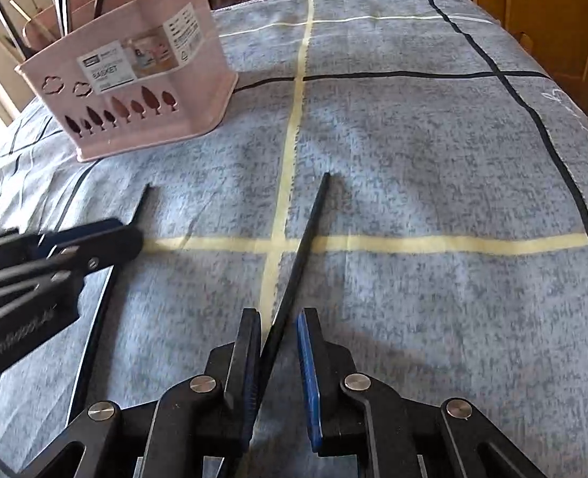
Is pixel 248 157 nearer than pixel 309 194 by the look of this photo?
No

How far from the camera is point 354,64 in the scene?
0.24 meters

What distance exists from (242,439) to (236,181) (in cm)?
14.0

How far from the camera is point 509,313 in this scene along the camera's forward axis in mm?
111

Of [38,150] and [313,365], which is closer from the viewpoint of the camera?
[313,365]

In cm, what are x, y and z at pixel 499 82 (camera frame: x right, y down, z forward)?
(15.8, -11.7, 19.6)

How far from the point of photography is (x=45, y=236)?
134 millimetres

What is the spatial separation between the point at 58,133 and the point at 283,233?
0.32m

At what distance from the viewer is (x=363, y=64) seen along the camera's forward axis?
9.27 inches

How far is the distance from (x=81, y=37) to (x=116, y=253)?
14.7 centimetres

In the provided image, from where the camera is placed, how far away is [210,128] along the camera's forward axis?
0.23 meters

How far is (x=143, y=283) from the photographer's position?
6.05 inches

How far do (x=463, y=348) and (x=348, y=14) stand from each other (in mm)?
372

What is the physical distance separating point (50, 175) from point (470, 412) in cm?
33.6

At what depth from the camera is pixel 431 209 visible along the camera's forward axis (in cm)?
14.5

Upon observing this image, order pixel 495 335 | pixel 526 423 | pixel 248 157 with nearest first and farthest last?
1. pixel 526 423
2. pixel 495 335
3. pixel 248 157

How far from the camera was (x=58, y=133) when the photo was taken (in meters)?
0.29

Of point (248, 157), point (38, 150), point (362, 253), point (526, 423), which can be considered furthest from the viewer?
point (38, 150)

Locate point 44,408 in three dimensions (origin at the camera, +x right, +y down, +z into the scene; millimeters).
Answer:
(-129, 90, 120)

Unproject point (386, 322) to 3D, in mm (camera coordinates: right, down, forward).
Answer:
(36, 32, 121)

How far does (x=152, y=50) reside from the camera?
0.556 feet

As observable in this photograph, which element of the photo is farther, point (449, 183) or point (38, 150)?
point (38, 150)

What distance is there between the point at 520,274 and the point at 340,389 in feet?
0.32
